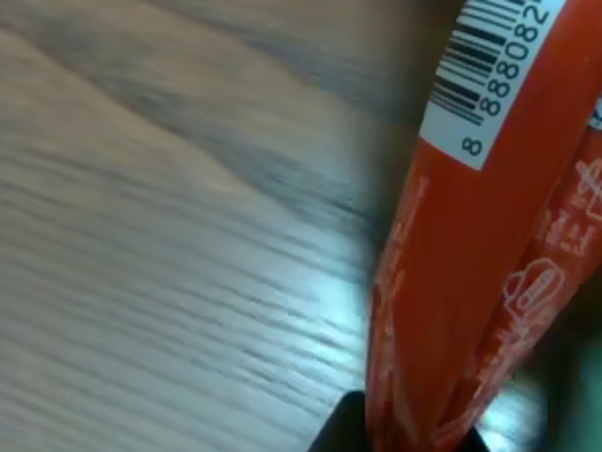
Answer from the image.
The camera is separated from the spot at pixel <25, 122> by 0.114 m.
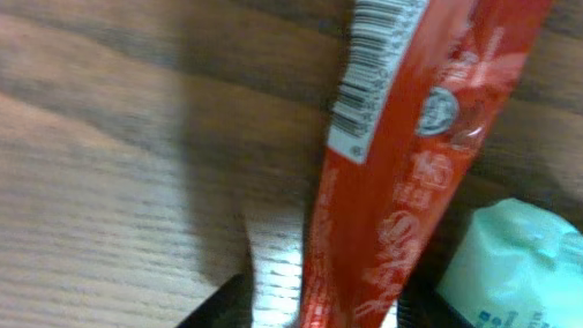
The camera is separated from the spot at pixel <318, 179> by 0.085 m.
